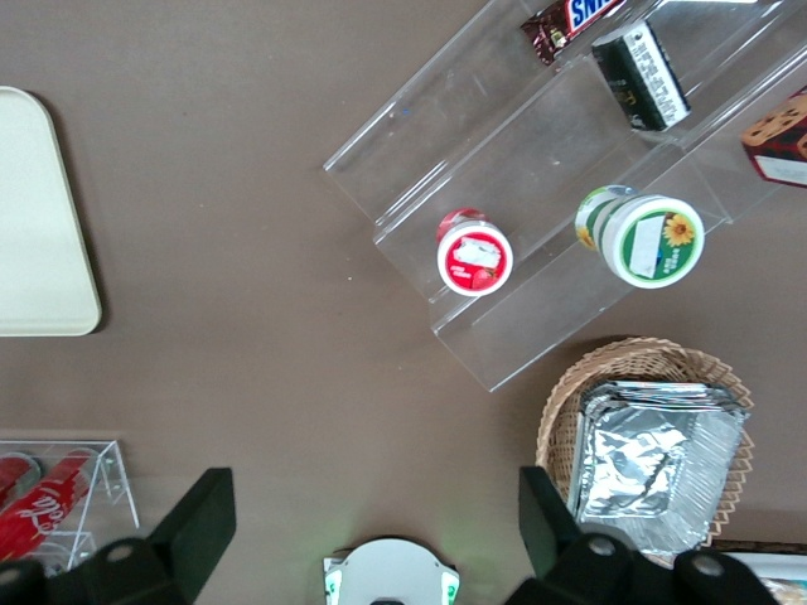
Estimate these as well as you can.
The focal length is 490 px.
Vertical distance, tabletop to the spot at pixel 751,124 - 14.8 centimeters.
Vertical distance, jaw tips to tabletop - 39.1 centimeters.
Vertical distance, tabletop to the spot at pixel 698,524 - 8.9 centimeters.
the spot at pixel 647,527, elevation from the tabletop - 8.5 centimeters.
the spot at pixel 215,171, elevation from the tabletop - 0.0 centimeters.
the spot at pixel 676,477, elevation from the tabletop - 8.4 centimeters.
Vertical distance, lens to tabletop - 51.7 centimeters.
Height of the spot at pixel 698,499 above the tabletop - 8.7 centimeters.
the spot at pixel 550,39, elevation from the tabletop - 4.0 centimeters.
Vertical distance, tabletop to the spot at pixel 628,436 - 8.4 centimeters.
